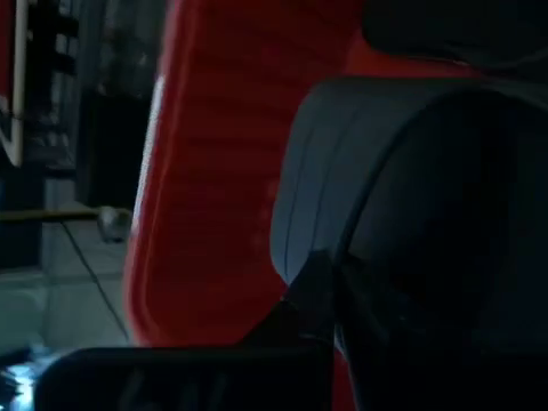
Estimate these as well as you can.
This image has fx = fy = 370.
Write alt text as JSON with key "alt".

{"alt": "Dim close-up of a dark curved object with grooves in a red container"}

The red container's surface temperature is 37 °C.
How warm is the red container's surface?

37 °C

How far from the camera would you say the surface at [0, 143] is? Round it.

~2.3 m

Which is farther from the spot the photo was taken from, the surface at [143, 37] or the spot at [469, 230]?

the surface at [143, 37]

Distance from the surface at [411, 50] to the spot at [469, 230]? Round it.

~0.3 m

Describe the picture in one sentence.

In dim light, a dark, curved, grooved object sits in a red ribbed container, with dark gripper parts at the bottom and a tiled floor to the left.

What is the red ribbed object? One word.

Bin

